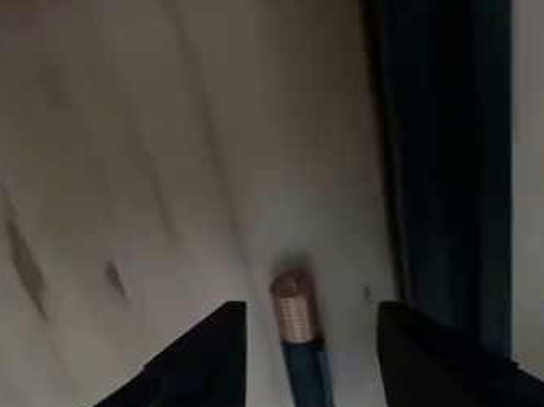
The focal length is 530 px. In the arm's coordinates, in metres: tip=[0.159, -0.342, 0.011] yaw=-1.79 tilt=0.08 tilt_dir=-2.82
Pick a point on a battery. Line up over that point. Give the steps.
Battery: at (302, 352)
Spot straight below the gripper: (300, 282)
Offset right in the image ≈ 0.000 m
Offset up in the image ≈ -0.017 m
Image right, in the arm's axes = (cos(yaw), sin(yaw)) = (cos(-1.79), sin(-1.79)) = (-0.217, -0.976)
Image up, in the arm's axes = (-sin(yaw), cos(yaw)) = (0.976, -0.217)
Move = offset right * image right + offset up * image up = 0.000 * (-0.217, -0.976) + (-0.017) * (0.976, -0.217) = (-0.017, 0.004) m
New position = tip + move = (0.159, -0.342) + (-0.017, 0.004) = (0.142, -0.338) m
Distance to move = sqrt((-0.017)^2 + 0.004^2) = 0.017 m
Lined up to begin with (within 0.02 m)? 0.017 < 0.02, so yes
